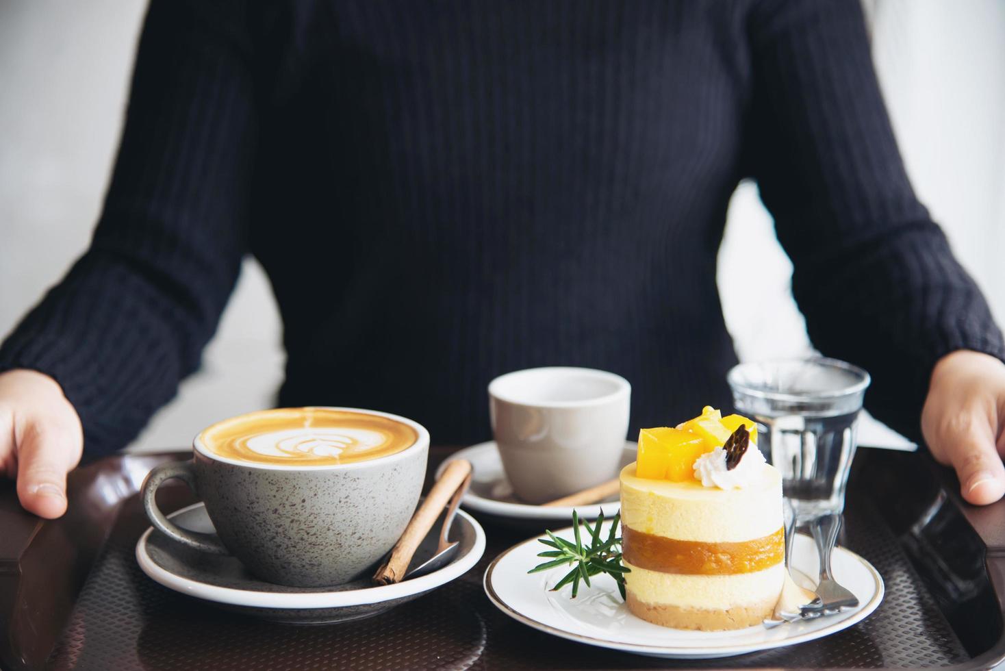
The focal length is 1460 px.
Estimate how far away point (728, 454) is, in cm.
61.2
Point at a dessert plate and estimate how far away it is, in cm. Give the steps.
Position in the image: (655, 639)
Edge pixels: (489, 597), (872, 609)
Span in pixels = sqrt((872 - 489)**2 + (609 - 597)**2) = 383 px
Real span ~ 15.7 cm
Depth = focal length * real span / span in pixels = 1460 * 15.7 / 383 = 59.8 cm
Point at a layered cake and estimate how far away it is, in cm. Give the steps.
Position in the image: (702, 526)
Edge pixels: (700, 415), (706, 628)
Span in pixels = sqrt((706 - 700)**2 + (628 - 415)**2) = 213 px
Real span ~ 8.9 cm
Depth = focal length * real span / span in pixels = 1460 * 8.9 / 213 = 61.0 cm
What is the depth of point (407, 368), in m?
1.02
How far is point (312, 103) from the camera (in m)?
1.01
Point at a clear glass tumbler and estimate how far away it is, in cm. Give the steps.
Position in the image: (805, 424)
Edge pixels: (785, 359), (831, 512)
Span in pixels = sqrt((831 - 785)**2 + (512 - 359)**2) = 160 px
Real span ~ 8.2 cm
Depth = focal length * real span / span in pixels = 1460 * 8.2 / 160 = 74.8 cm
